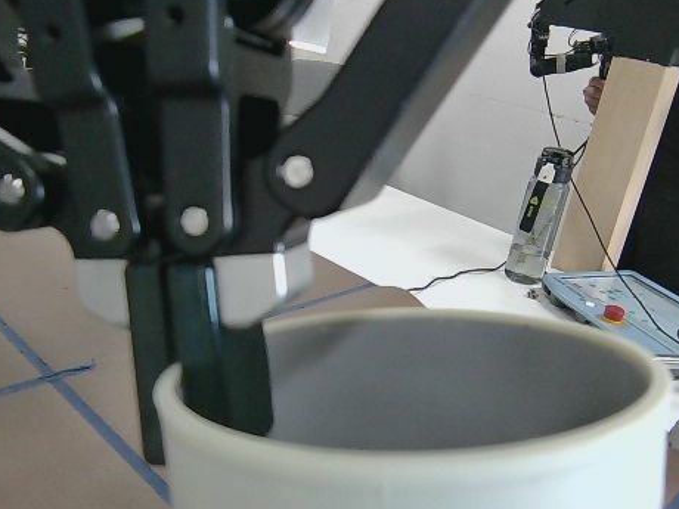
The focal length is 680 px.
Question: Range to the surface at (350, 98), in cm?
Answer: 11.5

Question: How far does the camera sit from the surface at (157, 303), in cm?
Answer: 13.8

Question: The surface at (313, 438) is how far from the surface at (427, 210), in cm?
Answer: 140.3

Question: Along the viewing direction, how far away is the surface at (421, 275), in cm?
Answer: 117.2

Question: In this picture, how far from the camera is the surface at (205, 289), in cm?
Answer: 13.5

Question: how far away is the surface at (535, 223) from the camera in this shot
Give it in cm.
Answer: 116.1

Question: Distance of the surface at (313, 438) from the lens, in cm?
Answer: 17.3

